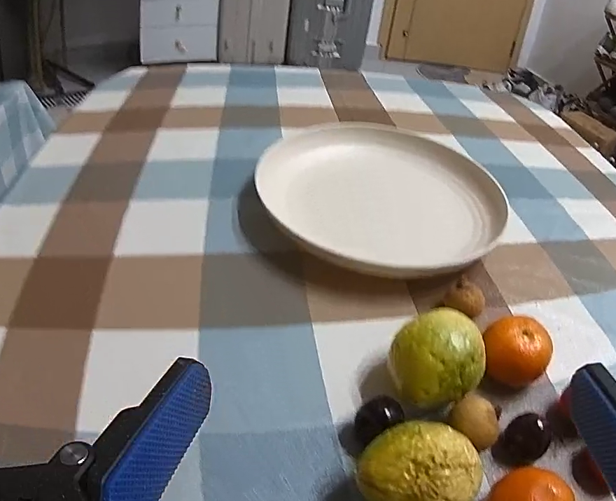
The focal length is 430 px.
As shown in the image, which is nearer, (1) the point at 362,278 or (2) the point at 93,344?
(2) the point at 93,344

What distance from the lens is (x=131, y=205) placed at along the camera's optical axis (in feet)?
1.226

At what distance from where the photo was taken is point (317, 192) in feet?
1.318

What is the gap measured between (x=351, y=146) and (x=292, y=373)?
0.911 ft

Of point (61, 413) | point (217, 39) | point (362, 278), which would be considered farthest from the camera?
point (217, 39)

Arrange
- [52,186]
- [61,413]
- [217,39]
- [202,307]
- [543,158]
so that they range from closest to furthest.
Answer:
[61,413]
[202,307]
[52,186]
[543,158]
[217,39]

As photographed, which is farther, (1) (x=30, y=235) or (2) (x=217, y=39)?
(2) (x=217, y=39)

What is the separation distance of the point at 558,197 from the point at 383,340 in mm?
321

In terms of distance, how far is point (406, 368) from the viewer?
22.1 centimetres

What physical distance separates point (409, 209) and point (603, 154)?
177.8cm

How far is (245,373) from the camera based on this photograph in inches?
10.06

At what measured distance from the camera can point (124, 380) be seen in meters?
0.243

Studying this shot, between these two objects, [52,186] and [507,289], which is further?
[52,186]

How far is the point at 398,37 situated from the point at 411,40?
102 mm

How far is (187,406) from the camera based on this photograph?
0.103 m

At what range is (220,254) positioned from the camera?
1.093ft

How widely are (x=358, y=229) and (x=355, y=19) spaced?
1830 mm

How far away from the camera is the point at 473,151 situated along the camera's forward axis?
0.515 meters

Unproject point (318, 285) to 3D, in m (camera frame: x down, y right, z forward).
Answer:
(0.025, 0.008, 0.316)

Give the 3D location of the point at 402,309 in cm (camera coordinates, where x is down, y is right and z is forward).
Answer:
(4.3, 6.8, 30.4)

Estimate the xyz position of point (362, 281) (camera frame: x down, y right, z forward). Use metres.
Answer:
(0.023, 0.041, 0.322)

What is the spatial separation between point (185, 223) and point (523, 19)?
3253mm

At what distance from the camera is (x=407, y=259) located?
340 mm
